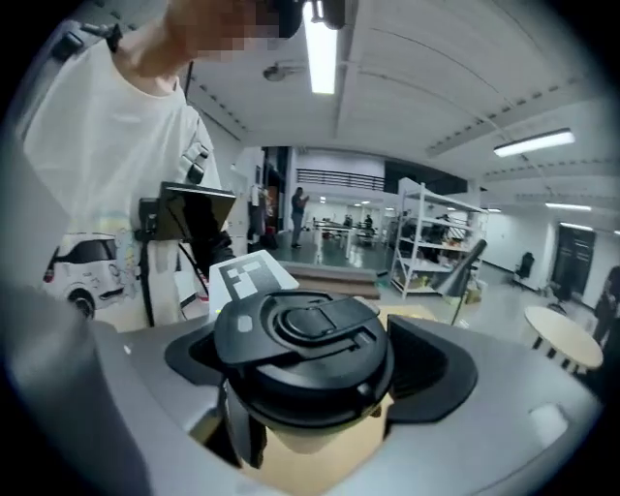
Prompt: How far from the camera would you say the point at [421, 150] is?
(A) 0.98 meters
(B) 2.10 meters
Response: (B)

